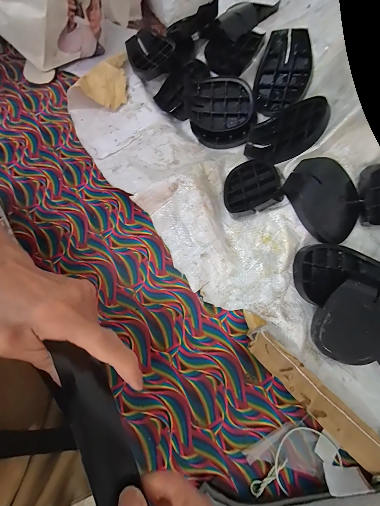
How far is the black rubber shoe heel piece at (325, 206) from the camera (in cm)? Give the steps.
Endpoints: (301, 160), (347, 237)
Actual size ~ 12.6 cm
Apparent size = sqrt((347 - 301)**2 + (237 - 160)**2) = 90 px
Focal length ~ 220 px
Depth = focal length * actual size / apparent size = 220 * 12.6 / 90 = 30.8 cm
